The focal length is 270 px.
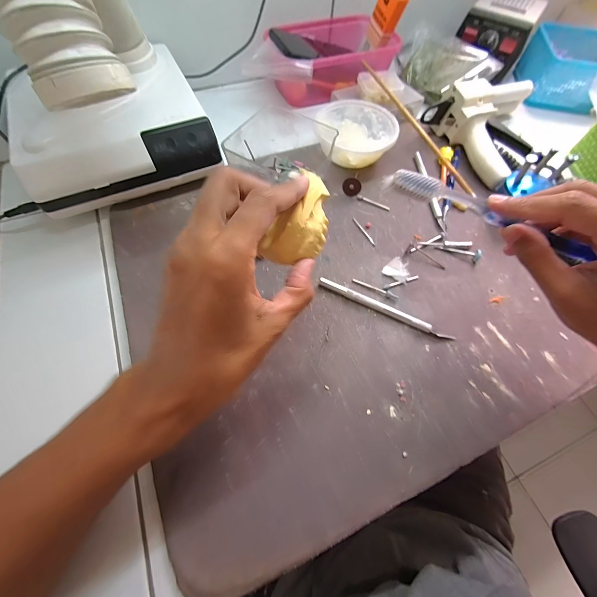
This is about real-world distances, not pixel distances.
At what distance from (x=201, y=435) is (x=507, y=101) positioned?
1.993 feet

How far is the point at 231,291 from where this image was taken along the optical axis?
0.443ft

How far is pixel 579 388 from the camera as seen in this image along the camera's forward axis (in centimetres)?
25.0

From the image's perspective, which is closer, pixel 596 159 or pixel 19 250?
pixel 19 250

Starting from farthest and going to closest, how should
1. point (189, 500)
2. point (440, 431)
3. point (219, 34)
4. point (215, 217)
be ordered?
point (219, 34), point (440, 431), point (189, 500), point (215, 217)

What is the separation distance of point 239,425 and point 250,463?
1.16 inches

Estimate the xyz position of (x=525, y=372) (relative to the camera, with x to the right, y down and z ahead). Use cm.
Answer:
(20.9, 6.8, 25.3)

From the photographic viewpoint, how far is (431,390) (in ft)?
0.796

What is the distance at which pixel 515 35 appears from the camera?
0.413 meters

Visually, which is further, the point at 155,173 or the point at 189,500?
the point at 155,173

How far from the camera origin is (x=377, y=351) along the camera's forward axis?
0.256 meters

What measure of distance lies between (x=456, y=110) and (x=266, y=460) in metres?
0.470

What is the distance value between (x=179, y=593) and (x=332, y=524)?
108 millimetres

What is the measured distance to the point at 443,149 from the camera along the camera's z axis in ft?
1.213

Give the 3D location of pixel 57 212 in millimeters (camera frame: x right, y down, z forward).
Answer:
(-254, -90, 290)

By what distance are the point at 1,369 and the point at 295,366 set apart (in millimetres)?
259

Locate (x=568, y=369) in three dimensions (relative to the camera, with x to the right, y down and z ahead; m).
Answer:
(0.252, 0.066, 0.256)

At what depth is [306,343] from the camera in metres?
0.257

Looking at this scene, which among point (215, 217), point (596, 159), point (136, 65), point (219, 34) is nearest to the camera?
point (215, 217)

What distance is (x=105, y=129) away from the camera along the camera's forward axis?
282mm

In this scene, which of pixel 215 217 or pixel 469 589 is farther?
pixel 469 589

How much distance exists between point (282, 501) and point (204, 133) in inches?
14.07

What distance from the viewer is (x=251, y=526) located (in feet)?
0.646
